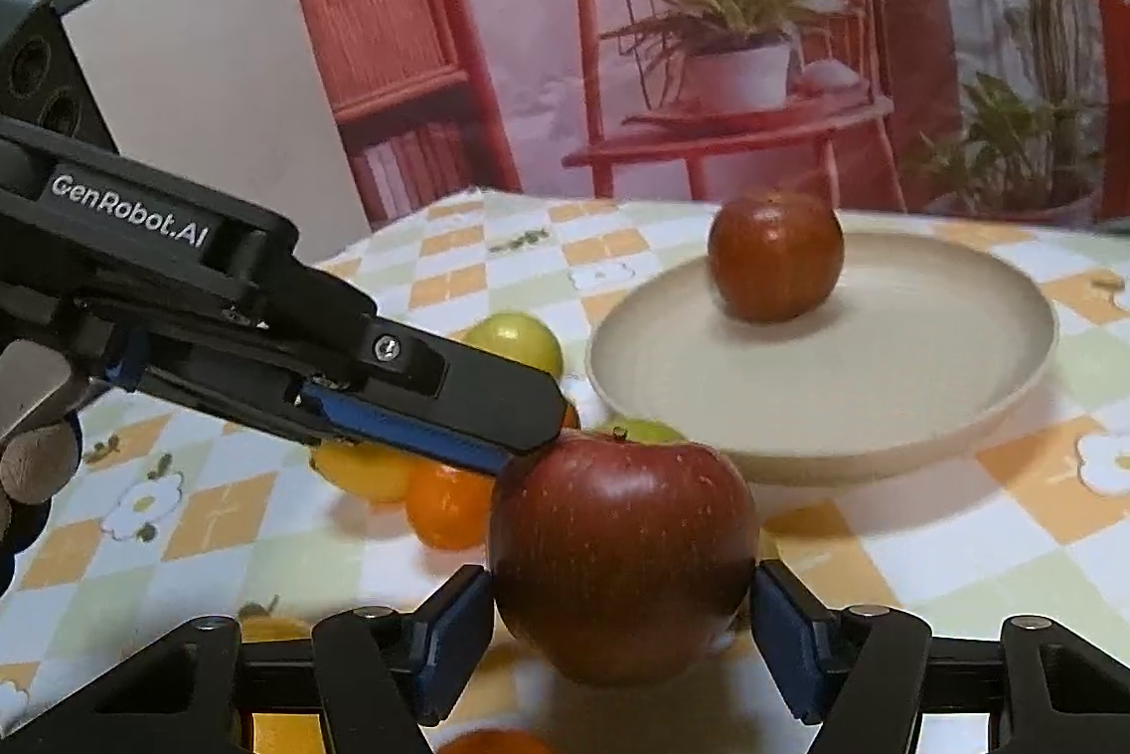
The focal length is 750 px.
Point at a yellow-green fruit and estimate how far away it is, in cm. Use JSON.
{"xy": [371, 471], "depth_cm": 26.8}
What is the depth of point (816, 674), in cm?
9.9
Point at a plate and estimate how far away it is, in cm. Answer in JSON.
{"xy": [929, 337], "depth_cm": 30.0}
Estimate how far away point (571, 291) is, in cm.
43.5
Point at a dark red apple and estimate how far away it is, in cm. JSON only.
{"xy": [619, 543], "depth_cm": 12.2}
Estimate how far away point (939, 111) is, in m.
0.931
